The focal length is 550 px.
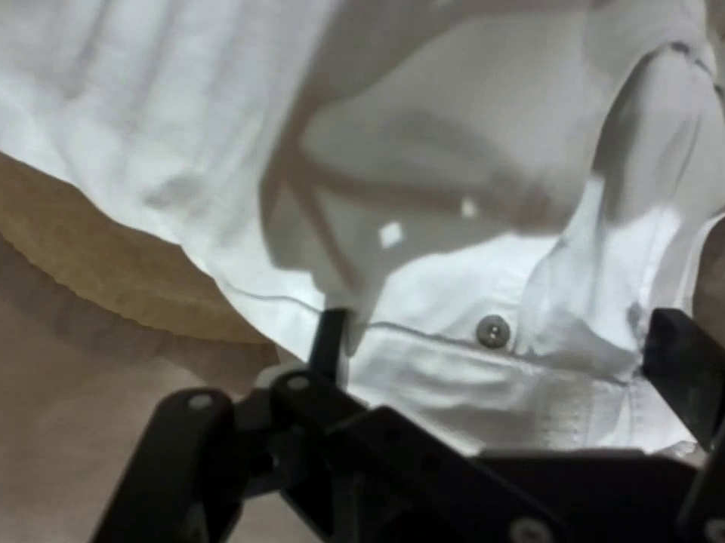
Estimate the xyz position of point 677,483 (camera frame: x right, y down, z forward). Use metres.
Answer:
(0.051, 0.034, 0.086)

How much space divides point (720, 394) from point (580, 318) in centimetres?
3.5

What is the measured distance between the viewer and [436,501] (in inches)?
2.97

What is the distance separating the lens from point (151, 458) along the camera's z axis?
0.09 m

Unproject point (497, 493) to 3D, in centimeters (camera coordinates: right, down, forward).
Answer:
(1.8, 3.0, 7.4)

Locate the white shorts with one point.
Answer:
(405, 189)

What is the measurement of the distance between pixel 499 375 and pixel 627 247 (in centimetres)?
4.6

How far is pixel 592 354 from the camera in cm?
14.1

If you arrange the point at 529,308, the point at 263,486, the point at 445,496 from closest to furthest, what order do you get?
the point at 445,496 < the point at 263,486 < the point at 529,308

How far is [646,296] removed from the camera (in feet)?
0.46

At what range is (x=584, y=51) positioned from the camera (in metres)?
0.13

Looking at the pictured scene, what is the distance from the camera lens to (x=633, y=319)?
140 mm

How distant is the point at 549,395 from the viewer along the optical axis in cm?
14.1

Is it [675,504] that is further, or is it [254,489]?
[254,489]

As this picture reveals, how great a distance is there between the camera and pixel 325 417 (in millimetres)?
102

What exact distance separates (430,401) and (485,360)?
1.9cm

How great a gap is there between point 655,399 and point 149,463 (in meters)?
0.13

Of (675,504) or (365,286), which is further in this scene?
(365,286)
